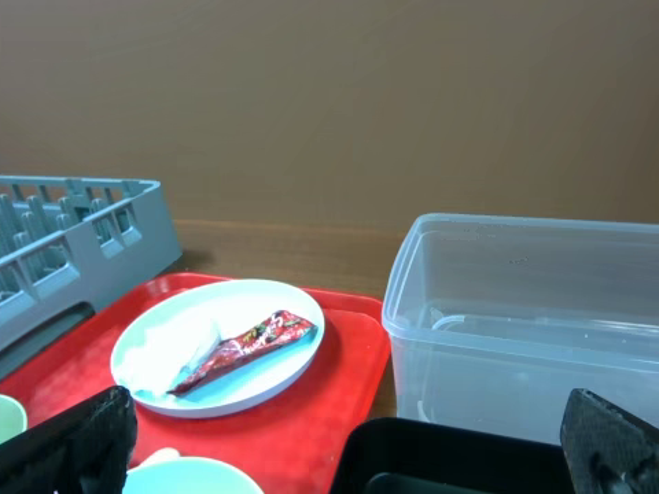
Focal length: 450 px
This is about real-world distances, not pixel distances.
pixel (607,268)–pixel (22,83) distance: 85 cm
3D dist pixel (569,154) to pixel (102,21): 65 cm
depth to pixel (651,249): 35 cm
